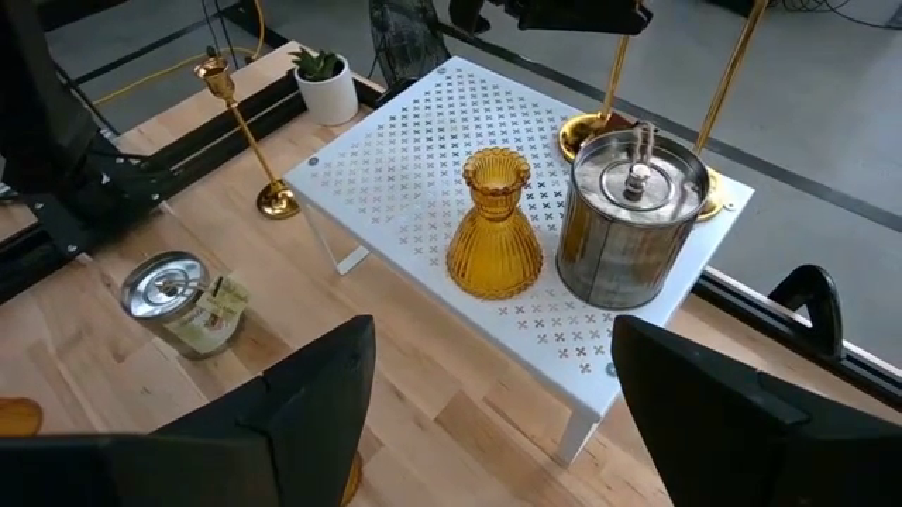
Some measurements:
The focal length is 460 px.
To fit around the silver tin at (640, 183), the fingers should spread 7 cm.
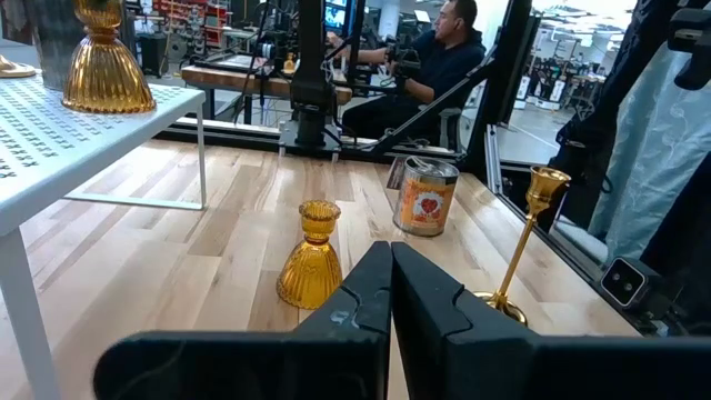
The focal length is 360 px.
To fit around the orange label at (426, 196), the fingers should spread 6 cm.
